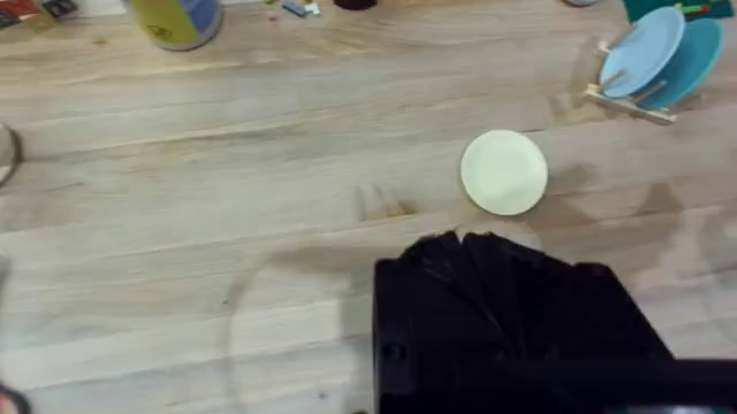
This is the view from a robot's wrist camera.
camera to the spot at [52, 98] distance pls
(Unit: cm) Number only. 53.8
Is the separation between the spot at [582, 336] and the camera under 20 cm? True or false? True.
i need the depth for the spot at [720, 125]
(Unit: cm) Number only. 58.8
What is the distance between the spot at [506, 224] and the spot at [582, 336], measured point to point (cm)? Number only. 43.1
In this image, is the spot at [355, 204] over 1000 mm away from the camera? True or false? False.
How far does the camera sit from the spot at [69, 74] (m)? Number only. 0.544
